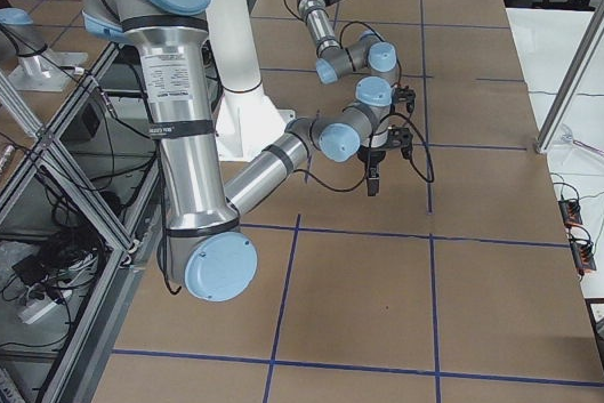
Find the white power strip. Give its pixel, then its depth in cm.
(33, 312), 187.1 cm
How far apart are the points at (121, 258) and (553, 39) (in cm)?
237.9
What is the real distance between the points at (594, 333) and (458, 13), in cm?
160.2
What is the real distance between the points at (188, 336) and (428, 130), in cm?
103.7
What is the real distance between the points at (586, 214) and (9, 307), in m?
2.420
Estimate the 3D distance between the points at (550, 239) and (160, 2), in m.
1.118
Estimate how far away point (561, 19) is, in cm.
217.3
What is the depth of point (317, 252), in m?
1.205
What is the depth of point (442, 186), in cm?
135.7
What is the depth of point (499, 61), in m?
1.769
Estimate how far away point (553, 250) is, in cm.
121.0
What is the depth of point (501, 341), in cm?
105.5
